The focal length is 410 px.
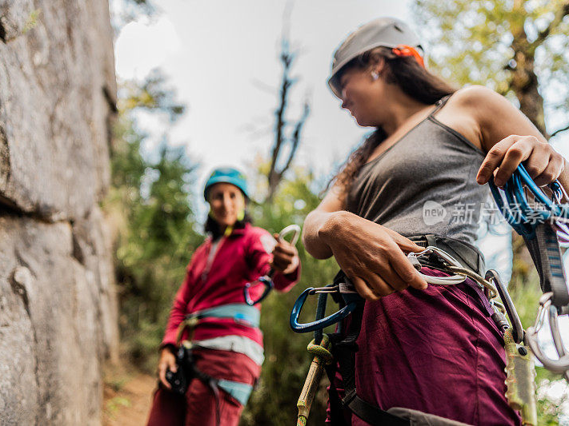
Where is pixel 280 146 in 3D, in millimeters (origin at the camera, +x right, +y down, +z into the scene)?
(-124, -2002, 12249)

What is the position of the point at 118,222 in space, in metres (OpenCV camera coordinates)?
(-2.81, 0.16, 6.82)

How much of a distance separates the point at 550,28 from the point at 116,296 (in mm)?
8602

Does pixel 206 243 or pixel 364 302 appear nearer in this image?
pixel 364 302

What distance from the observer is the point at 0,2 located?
7.84 ft

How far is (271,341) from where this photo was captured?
186 inches

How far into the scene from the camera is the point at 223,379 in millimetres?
2361

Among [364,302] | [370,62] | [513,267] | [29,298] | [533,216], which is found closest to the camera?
[533,216]

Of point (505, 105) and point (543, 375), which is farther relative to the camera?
point (543, 375)

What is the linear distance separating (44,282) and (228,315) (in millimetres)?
1432

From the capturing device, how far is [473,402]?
85 centimetres

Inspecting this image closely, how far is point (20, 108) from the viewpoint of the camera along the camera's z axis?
8.63ft

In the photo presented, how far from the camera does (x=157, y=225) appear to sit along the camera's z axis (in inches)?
292

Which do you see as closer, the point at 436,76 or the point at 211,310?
the point at 436,76

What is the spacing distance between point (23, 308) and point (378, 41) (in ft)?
8.16

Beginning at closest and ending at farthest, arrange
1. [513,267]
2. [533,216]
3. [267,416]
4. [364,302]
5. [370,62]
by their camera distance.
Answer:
[533,216]
[364,302]
[370,62]
[267,416]
[513,267]

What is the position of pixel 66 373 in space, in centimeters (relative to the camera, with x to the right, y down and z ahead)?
(-161, 119, 298)

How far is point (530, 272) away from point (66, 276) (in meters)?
5.94

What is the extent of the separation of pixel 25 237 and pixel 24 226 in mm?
90

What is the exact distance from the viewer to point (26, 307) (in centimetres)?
251

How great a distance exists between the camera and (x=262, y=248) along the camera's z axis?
2.68 m

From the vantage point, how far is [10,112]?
2.48m

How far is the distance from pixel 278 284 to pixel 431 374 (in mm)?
1746
